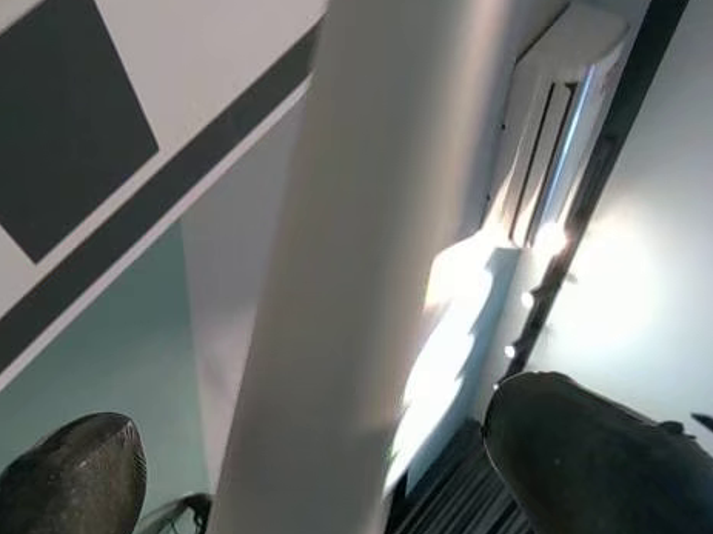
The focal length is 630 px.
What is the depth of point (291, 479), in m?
0.108
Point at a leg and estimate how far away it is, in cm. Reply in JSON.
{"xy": [365, 285], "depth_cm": 10.7}
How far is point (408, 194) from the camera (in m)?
0.108
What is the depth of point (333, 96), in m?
0.111
